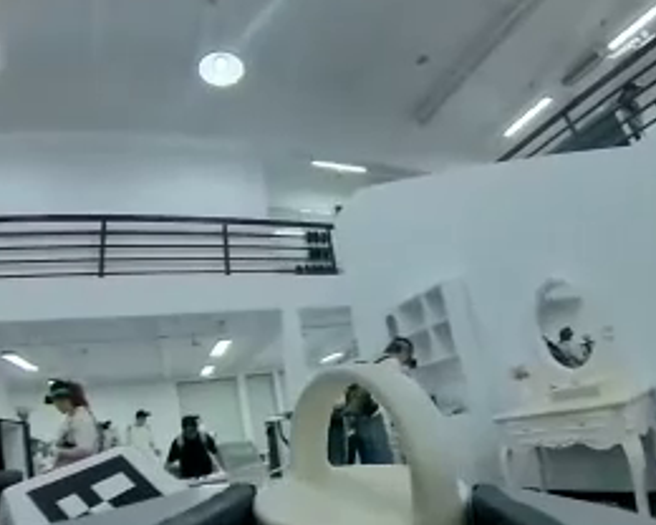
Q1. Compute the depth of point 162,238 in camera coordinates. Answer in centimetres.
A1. 479

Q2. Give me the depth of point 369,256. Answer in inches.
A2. 176

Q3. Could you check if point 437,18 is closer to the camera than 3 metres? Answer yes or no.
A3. no

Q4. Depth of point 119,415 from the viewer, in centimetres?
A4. 736

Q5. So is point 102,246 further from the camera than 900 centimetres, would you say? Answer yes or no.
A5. no

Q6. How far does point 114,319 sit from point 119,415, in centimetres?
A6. 457

